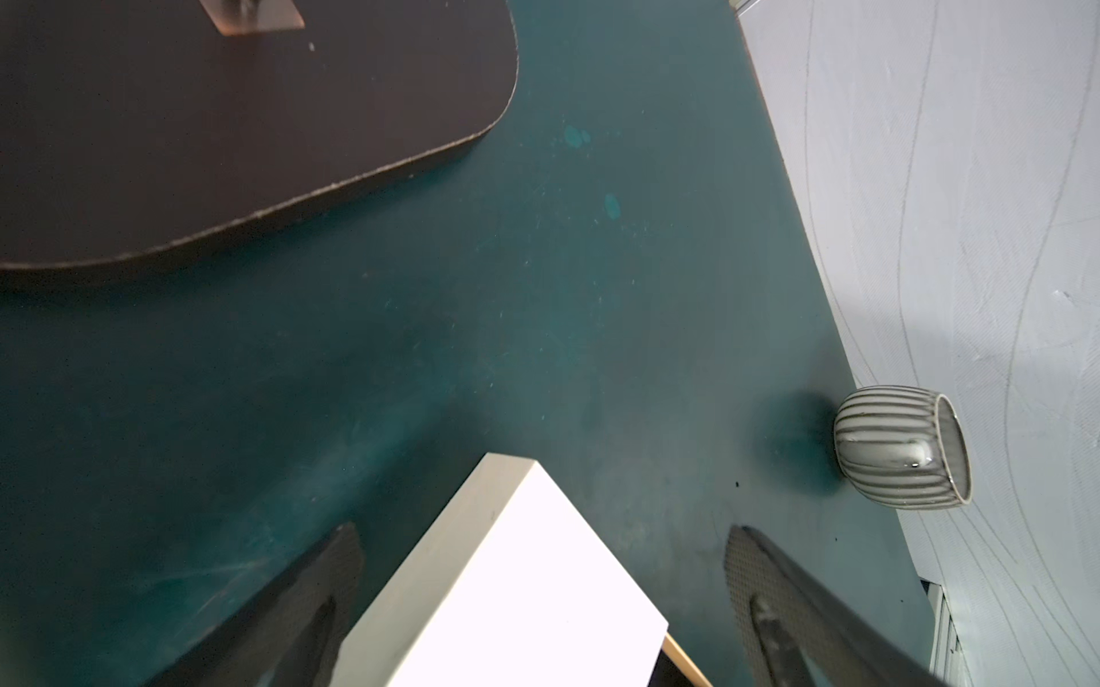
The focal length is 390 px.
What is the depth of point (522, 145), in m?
0.193
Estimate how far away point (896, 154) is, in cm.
38.2
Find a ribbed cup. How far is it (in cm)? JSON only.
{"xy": [903, 459], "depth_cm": 29.8}
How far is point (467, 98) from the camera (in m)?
0.152
